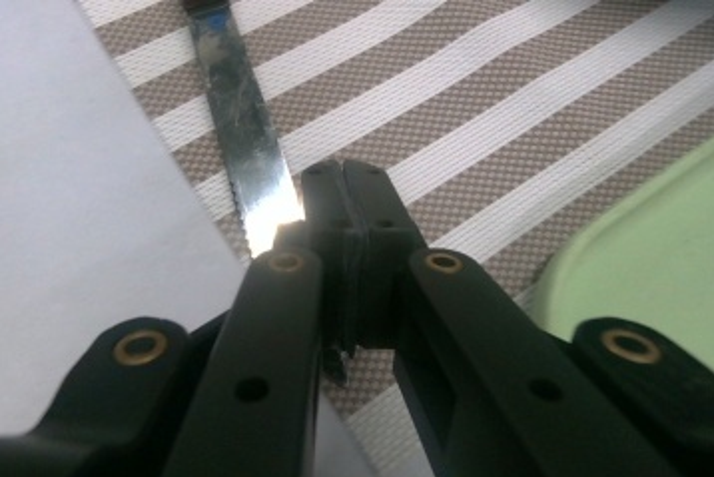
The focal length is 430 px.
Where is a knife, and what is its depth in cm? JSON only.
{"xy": [268, 206], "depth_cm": 10.9}
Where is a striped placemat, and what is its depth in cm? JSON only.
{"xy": [521, 104], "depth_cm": 12.1}
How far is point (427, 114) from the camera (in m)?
0.119
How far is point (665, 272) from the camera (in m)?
0.107
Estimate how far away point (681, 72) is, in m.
0.126
